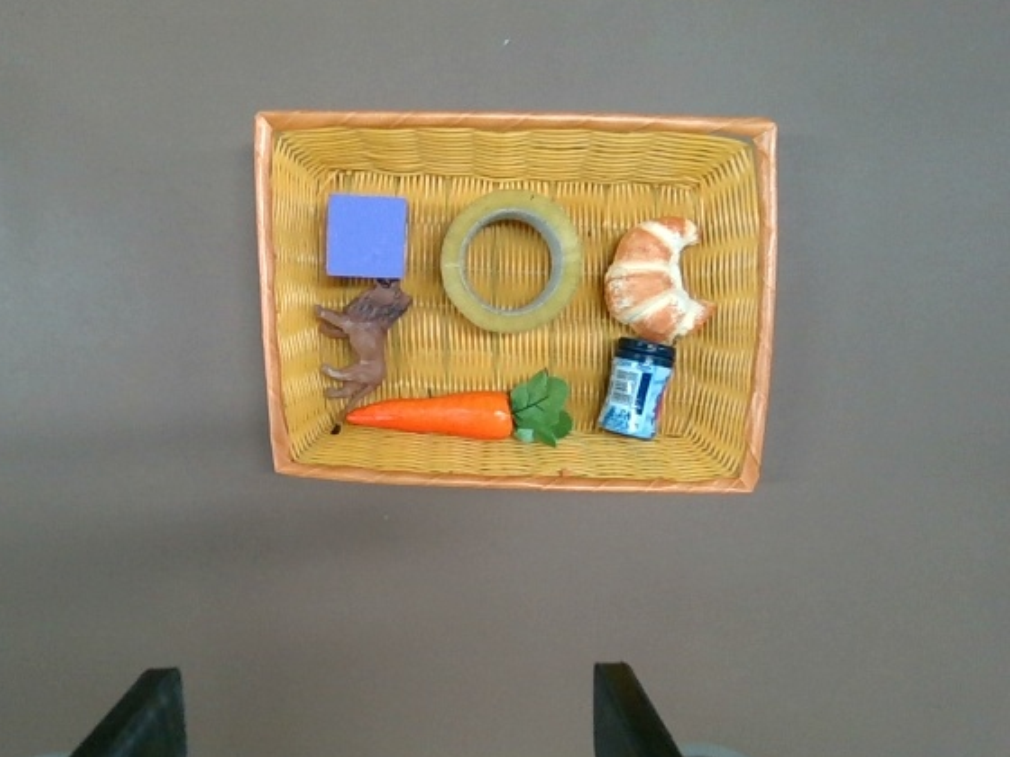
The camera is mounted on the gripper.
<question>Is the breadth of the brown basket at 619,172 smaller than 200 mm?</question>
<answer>no</answer>
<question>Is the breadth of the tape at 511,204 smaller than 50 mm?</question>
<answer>no</answer>
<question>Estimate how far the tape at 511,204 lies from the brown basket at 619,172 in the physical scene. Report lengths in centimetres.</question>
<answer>roughly 9.7 cm</answer>
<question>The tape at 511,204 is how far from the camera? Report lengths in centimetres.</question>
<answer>roughly 54.2 cm</answer>
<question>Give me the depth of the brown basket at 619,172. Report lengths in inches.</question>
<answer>roughly 22.1 in</answer>
